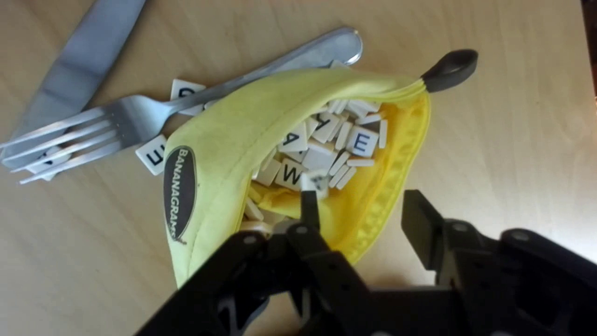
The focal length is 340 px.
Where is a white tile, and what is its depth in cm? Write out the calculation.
Position in the image: (361, 141)
Edges: (348, 137), (374, 147)
Size in the image = sqrt((374 - 348)^2 + (147 - 137)^2) = 28 px
Real size ≈ 1.8 cm
Depth = focal length * real size / size in the image = 340 * 1.8 / 28 = 21.9 cm
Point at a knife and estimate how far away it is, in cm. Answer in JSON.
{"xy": [81, 66], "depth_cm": 18.0}
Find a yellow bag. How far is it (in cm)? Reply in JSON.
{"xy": [222, 143], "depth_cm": 18.2}
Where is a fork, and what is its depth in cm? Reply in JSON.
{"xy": [131, 118], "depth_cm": 19.3}
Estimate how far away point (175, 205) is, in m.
0.187
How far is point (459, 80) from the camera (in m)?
0.208
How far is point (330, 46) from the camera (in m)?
0.226
